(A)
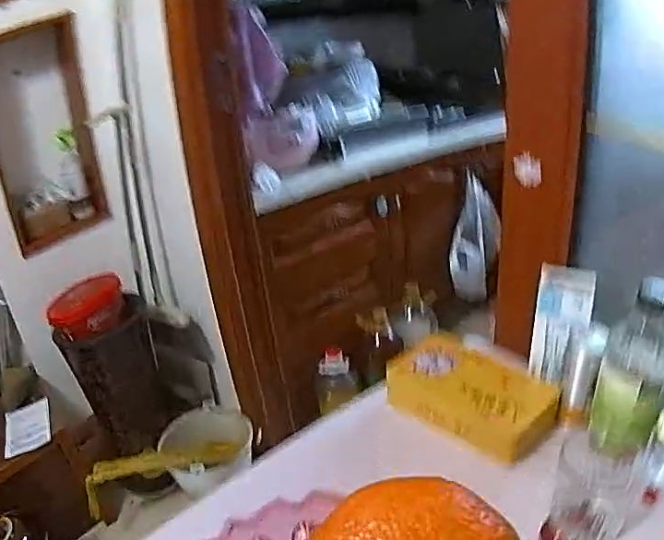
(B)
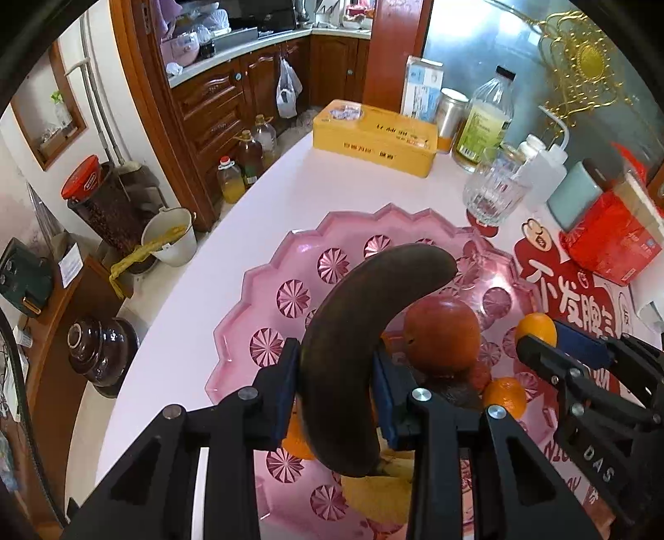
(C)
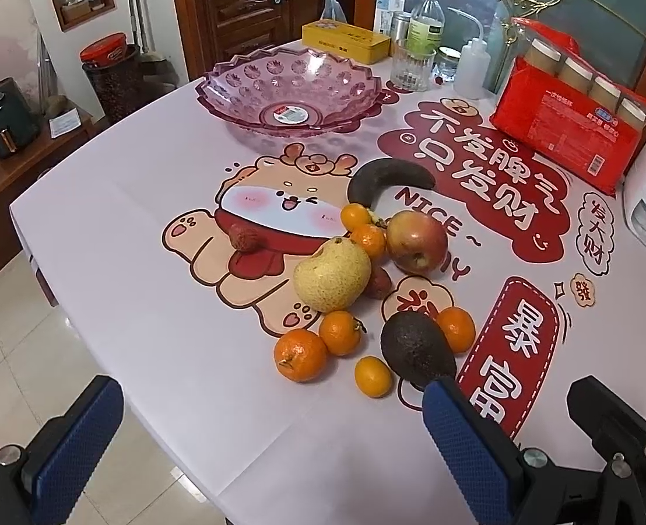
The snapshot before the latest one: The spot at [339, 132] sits 0.33 meters from the camera.
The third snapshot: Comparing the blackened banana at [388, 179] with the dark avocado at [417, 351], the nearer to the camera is the dark avocado.
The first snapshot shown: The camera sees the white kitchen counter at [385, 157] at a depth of 1.60 meters.
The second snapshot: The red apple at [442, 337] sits 0.17 meters from the camera.
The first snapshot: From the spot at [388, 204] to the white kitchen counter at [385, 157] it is 0.15 meters.
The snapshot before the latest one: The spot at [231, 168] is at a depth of 1.12 meters.
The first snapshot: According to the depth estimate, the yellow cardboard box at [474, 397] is 0.58 meters from the camera.
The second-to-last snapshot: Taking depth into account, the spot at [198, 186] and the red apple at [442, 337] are 1.14 meters apart.
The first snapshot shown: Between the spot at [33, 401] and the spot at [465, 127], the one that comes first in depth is the spot at [33, 401].
